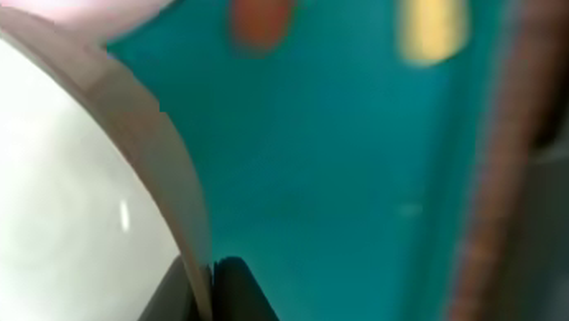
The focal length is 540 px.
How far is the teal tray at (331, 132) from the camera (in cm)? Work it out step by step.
Actual size ≈ 15.0 cm
Edge pixels: (141, 29), (487, 101)
Size in the image = sqrt((487 - 141)^2 + (101 - 29)^2) = 353 px
Depth = focal length * actual size / size in the image = 540 * 15.0 / 353 = 22.9 cm
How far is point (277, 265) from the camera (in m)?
0.246
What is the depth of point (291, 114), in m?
0.238
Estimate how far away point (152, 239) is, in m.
0.123
